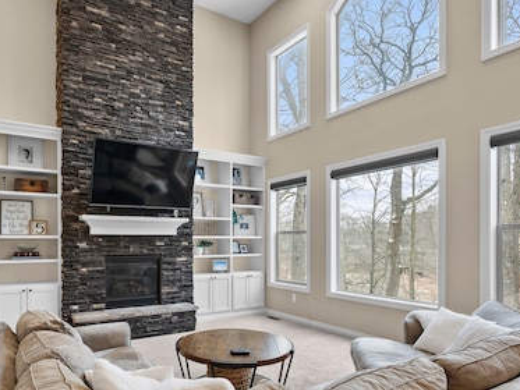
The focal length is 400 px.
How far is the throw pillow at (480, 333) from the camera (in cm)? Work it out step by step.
Edges: (444, 352), (508, 328)
Physical span ≈ 41.4 cm
Apparent span = √((508 - 444)² + (352 - 328)²) = 68 px
Depth = focal length × physical span / apparent span = 400 × 41.4 / 68 = 243.5 cm
